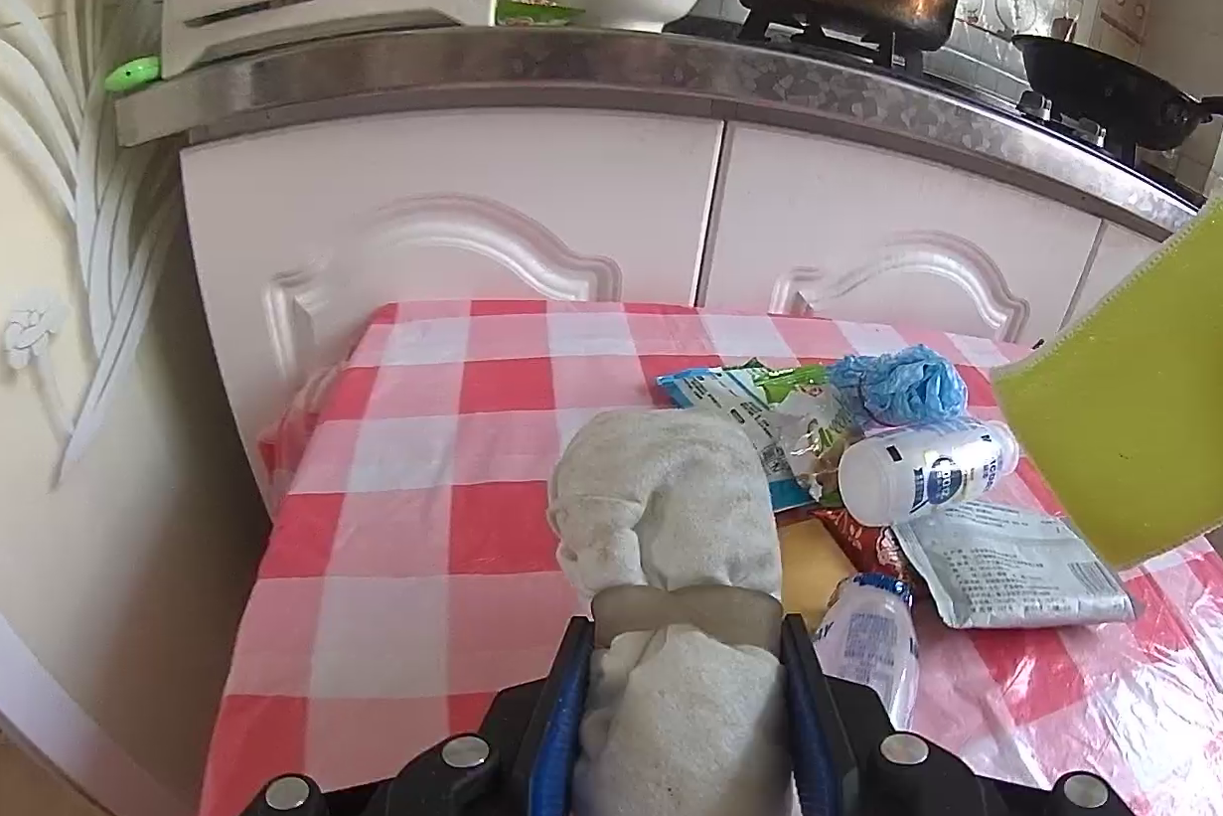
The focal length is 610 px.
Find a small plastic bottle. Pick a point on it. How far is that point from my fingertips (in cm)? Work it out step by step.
Where the fingertips would meet: at (692, 639), depth ≈ 13.1 cm
Small plastic bottle: at (896, 475), depth ≈ 24.6 cm
Forward = object depth − fingertip depth = 24.6 − 13.1 = 11.5 cm
Right of the fingertips ≈ 8.5 cm
Down from the fingertips ≈ -3.7 cm
Total distance = √(forward² + right² + down²) = √(11.5² + 8.5² + (-3.7)²) = 14.8 cm
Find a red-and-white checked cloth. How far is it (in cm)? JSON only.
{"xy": [410, 587], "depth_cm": 23.2}
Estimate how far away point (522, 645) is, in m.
0.222
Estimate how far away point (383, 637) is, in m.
0.212
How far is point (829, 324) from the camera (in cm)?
46.8
